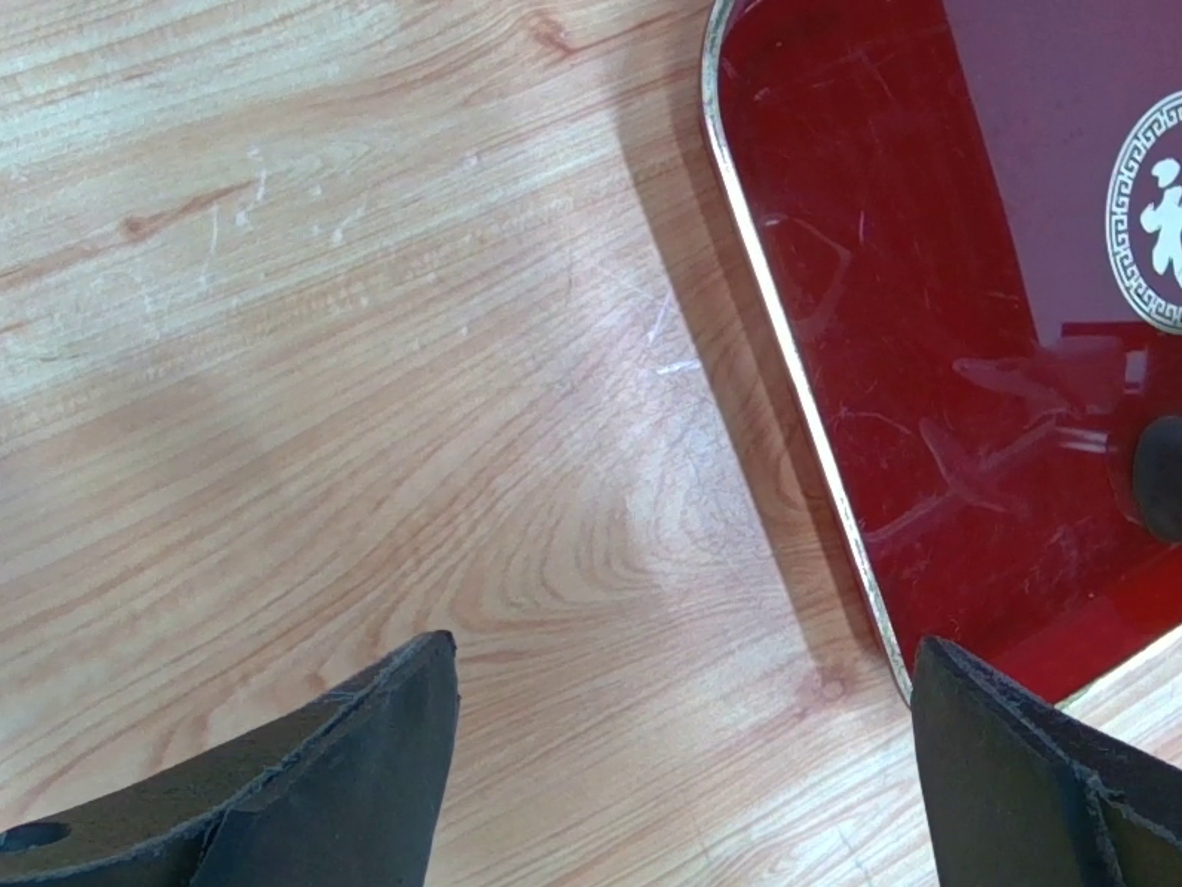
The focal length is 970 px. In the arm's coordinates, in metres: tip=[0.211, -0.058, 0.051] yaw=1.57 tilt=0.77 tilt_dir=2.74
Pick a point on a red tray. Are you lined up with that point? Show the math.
Red tray: at (948, 135)
Spot straight below the gripper: (600, 599)
Gap right in the image ≈ 0.073 m
Gap up in the image ≈ 0.093 m
Image right, in the arm's axes = (cos(yaw), sin(yaw)) = (cos(1.57), sin(1.57)) = (0.001, 1.000)
Image up, in the arm's axes = (-sin(yaw), cos(yaw)) = (-1.000, 0.001)
Move = gap right * image right + gap up * image up = 0.073 * (0.001, 1.000) + 0.093 * (-1.000, 0.001) = (-0.093, 0.073) m
Goal = tip + move = (0.211, -0.058) + (-0.093, 0.073) = (0.118, 0.015) m
Distance to move = sqrt((-0.093)^2 + 0.073^2) = 0.118 m
Lined up (within 0.02 m)? 0.118 >= 0.02, so no
